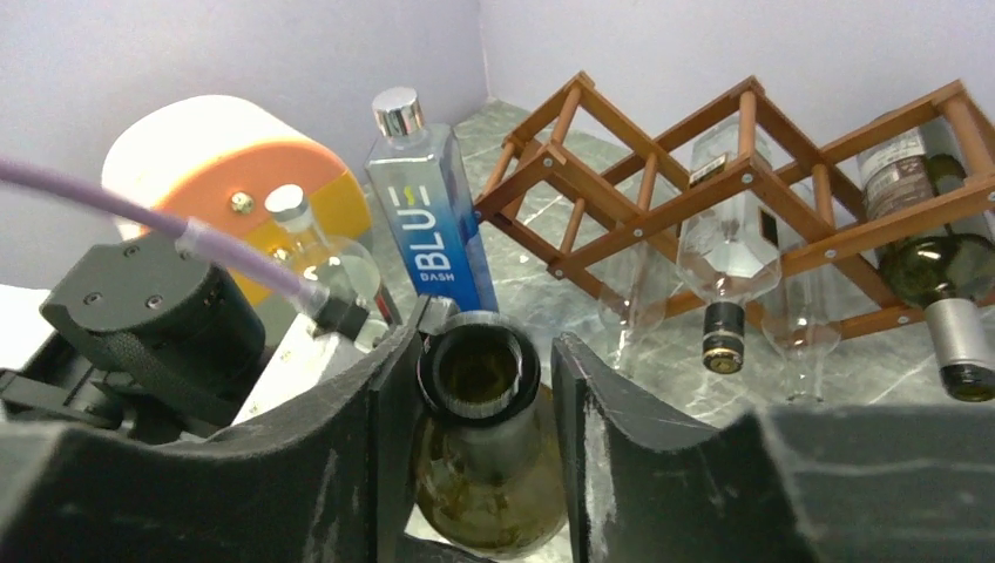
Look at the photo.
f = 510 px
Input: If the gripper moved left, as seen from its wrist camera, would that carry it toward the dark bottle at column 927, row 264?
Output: no
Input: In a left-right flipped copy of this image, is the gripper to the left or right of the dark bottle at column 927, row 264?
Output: right
